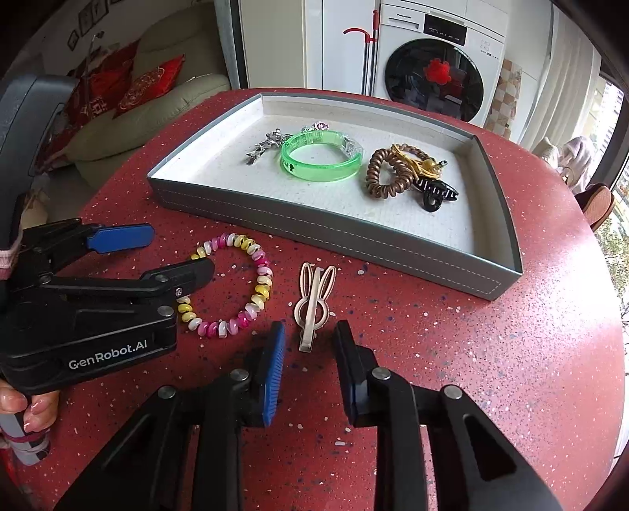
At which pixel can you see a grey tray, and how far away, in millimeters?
(315, 220), 137 millimeters

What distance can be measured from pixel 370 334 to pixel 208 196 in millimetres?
138

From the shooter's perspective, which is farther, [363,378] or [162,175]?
[162,175]

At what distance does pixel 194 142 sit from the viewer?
20.1cm

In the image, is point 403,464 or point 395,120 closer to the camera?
point 403,464

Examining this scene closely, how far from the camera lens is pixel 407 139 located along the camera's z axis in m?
0.245

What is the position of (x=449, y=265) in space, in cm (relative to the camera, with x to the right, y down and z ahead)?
(8.3, -0.2, 12.4)

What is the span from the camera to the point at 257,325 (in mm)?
133

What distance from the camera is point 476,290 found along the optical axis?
0.429 ft

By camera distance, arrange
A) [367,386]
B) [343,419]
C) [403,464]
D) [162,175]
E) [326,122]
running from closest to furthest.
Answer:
[403,464]
[367,386]
[343,419]
[162,175]
[326,122]

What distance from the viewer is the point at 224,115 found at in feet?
0.742

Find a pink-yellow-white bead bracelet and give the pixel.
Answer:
(236,287)

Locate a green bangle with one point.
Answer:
(319, 155)

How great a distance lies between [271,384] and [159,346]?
0.050m

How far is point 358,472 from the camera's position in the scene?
8.7 centimetres

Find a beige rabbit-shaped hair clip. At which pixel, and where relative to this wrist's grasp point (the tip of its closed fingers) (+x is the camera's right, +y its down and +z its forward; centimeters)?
[315,299], offset (0.3, -1.9, 0.8)

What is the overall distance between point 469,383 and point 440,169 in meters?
0.166

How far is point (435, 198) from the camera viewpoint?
0.547 feet

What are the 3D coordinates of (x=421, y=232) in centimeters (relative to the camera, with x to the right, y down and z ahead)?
(8.3, -2.6, 16.2)

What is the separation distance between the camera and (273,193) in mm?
187

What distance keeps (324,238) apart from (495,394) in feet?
0.497
